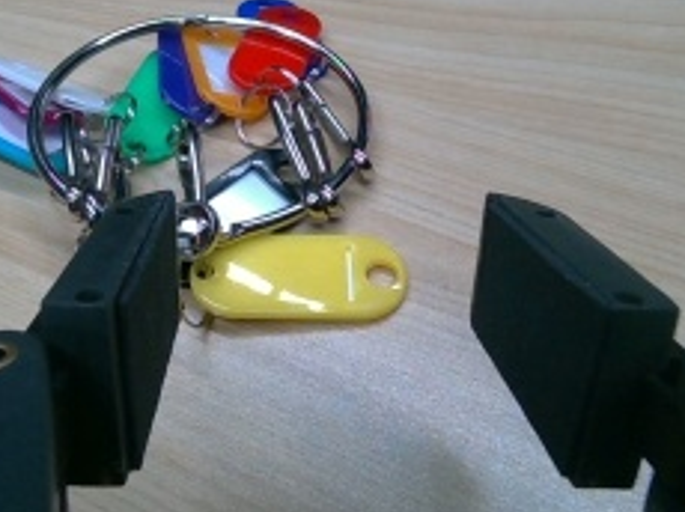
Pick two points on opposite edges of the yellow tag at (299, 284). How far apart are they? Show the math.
True size ≈ 1.9 cm
Endpoints: (299, 236), (299, 317)
Size in pixels = 317 - 236 = 81 px
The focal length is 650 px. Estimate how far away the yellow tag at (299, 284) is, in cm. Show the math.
Depth = focal length × true size / size in pixels = 650 × 1.9 / 81 = 15.2 cm
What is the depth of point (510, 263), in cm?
9.1
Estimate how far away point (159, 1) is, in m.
0.234
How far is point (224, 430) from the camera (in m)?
0.127
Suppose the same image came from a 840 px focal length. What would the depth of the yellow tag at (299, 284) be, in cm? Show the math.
Depth = focal length × true size / size in pixels = 840 × 1.9 / 81 = 19.7 cm
